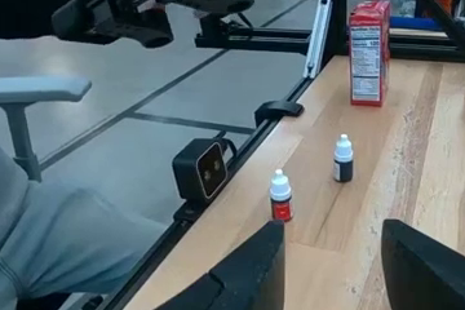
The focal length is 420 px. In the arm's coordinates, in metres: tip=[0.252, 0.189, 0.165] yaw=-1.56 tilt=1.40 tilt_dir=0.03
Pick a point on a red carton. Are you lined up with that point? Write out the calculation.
Red carton: at (371, 13)
Spot straight below the gripper: below the image
Gap right in the image ≈ 0.080 m
Gap up in the image ≈ 0.438 m
Image right, in the arm's axes = (cos(yaw), sin(yaw)) = (cos(-1.56), sin(-1.56)) = (0.011, -1.000)
Image up, in the arm's axes = (-sin(yaw), cos(yaw)) = (1.000, 0.011)
Move = gap right × image right + gap up × image up = 0.080 × (0.011, -1.000) + 0.438 × (1.000, 0.011) = (0.439, -0.075) m
New position = tip + move = (0.252, 0.189) + (0.439, -0.075) = (0.691, 0.114) m
Length of the move = √(0.439² + (-0.075)²) = 0.445 m
Lined up (within 0.02 m)? 0.445 ≥ 0.02, so no
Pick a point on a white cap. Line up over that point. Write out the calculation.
White cap: at (279, 190)
Spot straight below the gripper: below the image
Gap right in the image ≈ -0.036 m
Gap up in the image ≈ 0.211 m
Image right, in the arm's axes = (cos(yaw), sin(yaw)) = (cos(-1.56), sin(-1.56)) = (0.011, -1.000)
Image up, in the arm's axes = (-sin(yaw), cos(yaw)) = (1.000, 0.011)
Move = gap right × image right + gap up × image up = -0.036 × (0.011, -1.000) + 0.211 × (1.000, 0.011) = (0.211, 0.038) m
New position = tip + move = (0.252, 0.189) + (0.211, 0.038) = (0.463, 0.227) m
Length of the move = √(0.211² + 0.038²) = 0.214 m
Lined up before moving (within 0.02 m)? 0.214 ≥ 0.02, so no
